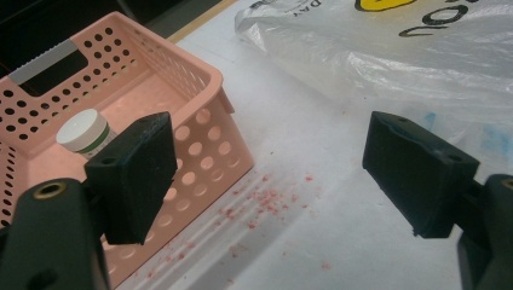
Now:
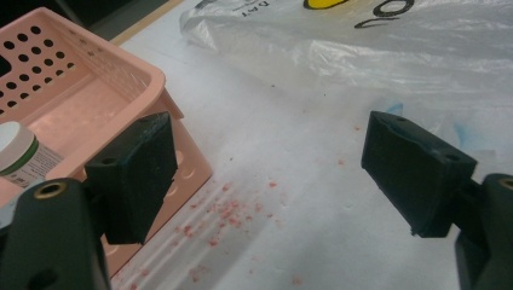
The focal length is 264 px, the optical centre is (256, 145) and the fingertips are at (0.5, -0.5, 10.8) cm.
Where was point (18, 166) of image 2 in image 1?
[94, 146]
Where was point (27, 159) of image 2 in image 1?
[101, 140]
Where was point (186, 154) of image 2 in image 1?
[233, 145]
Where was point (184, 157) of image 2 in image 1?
[231, 148]
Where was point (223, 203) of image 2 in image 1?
[262, 192]
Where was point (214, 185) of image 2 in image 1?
[255, 175]
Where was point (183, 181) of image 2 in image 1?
[228, 169]
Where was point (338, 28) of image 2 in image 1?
[381, 35]
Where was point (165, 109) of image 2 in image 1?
[219, 104]
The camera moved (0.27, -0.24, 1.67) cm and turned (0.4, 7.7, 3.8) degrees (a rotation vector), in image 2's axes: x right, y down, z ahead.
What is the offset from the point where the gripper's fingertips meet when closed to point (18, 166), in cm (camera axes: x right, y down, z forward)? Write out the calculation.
Same point in image 1: (94, 146)
Lens distortion: small
Without the rotation = (94, 146) rotated by (-0.4, -7.7, -3.8) degrees = (41, 161)
Disparity in x = 41 − 18 = 23 px
Pixels from centre = 41 − 256 = -215 px
Depth = (focal length × move right − pixels from centre × move ahead) ÷ disparity = (264 × 0.27 − (-215) × 1.67) ÷ 23 = (71.28 − (-359.05)) ÷ 23 = 430.33 ÷ 23 = 18.7 cm
Right of the camera ≈ -17.1 cm
Down from the camera ≈ 1.5 cm
From the fingertips = (right, down, depth) − fingertips = (-17.1, 1.5, 18.7) − (0.5, -0.5, 10.8) = (-17.6, 2.0, 7.9) cm
Would the fingertips close on that exact spot? no
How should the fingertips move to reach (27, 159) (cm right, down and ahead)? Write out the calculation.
Same point in image 1: (101, 140)
Lens distortion: small
Without the rotation = (101, 140) rotated by (-0.4, -7.7, -3.8) degrees = (49, 154)
Disparity in x = 49 − 27 = 22 px
Pixels from centre = 49 − 256 = -207 px
Depth = (focal length × move right − pixels from centre × move ahead) ÷ disparity = (264 × 0.27 − (-207) × 1.67) ÷ 22 = (71.28 − (-345.69)) ÷ 22 = 416.97 ÷ 22 = 19.0 cm
Right of the camera ≈ -16.7 cm
Down from the camera ≈ 1.0 cm
From the fingertips = (right, down, depth) − fingertips = (-16.7, 1.0, 19.0) − (0.5, -0.5, 10.8) = (-17.2, 1.5, 8.2) cm
Would the fingertips close on that exact spot? no
